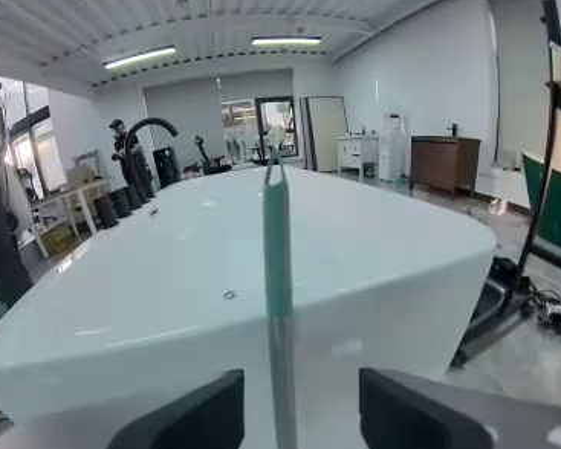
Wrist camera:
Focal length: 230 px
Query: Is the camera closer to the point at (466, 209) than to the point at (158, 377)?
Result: no
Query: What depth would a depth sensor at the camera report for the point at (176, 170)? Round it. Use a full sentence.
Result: The distance between the lens and the point at (176, 170) is 4.9 metres.
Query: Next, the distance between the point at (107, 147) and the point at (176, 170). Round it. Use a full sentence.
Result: The estimated distance from the point at (176, 170) to the point at (107, 147) is 1.6 metres.
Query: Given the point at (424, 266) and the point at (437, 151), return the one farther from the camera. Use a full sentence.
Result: Depth comparison of the point at (424, 266) and the point at (437, 151): the farther is the point at (437, 151).
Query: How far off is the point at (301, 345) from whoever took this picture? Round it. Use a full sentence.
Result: The distance between the lens and the point at (301, 345) is 0.2 metres.
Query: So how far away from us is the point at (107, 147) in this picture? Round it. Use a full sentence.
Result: The point at (107, 147) sits 4.4 metres from the camera.
